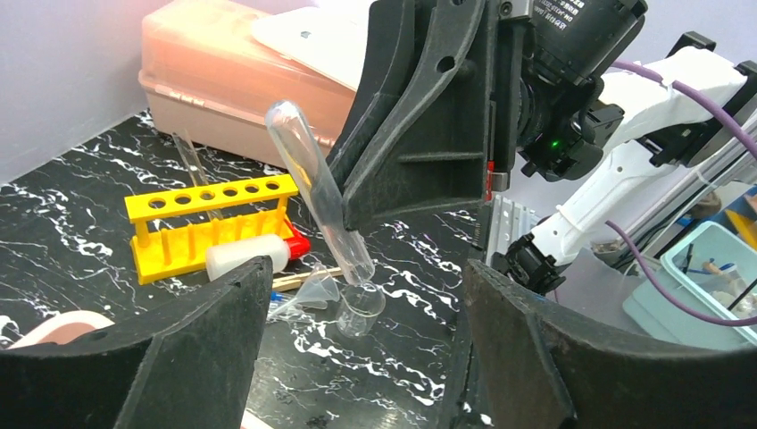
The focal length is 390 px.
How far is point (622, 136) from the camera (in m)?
0.326
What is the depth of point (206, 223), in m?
0.563
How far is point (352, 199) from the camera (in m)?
0.139
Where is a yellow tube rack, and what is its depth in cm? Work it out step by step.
Position in the image: (166, 249)
Edges: (132, 241), (286, 219)
Size in the image = sqrt((286 - 132)**2 + (241 - 219)**2) = 156 px
Physical size ~ 21.6 cm
Depth = focal length * physical size / size in the image = 390 * 21.6 / 156 = 54.0 cm
